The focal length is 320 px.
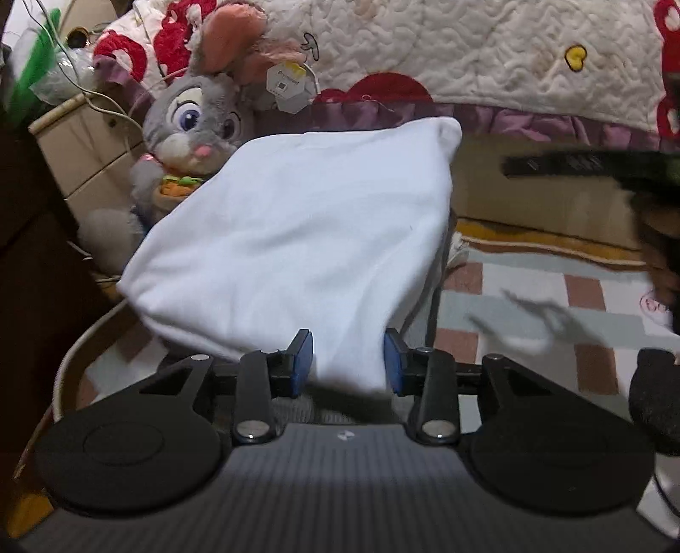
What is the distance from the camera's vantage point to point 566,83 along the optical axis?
0.296 meters

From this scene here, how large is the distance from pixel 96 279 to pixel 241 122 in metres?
0.343

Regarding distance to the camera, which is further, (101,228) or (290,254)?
(101,228)

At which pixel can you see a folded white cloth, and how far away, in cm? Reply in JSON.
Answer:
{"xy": [297, 230], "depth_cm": 21.8}

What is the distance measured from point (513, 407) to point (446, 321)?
338mm

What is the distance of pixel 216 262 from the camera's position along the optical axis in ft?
0.723

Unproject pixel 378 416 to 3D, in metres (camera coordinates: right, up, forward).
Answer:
(0.021, -0.092, 0.181)

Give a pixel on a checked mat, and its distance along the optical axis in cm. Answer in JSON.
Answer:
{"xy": [531, 297], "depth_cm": 39.0}

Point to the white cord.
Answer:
(85, 335)

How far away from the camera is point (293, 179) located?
0.843 ft

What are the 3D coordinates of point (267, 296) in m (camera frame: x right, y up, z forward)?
(-0.047, -0.018, 0.194)

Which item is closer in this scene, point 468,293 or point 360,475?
point 360,475

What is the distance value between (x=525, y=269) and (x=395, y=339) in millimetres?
391

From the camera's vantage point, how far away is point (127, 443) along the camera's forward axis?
47 mm

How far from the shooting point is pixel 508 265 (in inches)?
17.35

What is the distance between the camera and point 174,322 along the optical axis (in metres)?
0.208

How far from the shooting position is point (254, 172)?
10.93 inches

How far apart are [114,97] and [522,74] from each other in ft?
2.279

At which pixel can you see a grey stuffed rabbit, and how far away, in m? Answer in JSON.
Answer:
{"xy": [195, 119], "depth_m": 0.420}

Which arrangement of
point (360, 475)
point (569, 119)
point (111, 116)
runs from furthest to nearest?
point (111, 116), point (569, 119), point (360, 475)

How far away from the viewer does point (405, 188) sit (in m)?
0.221
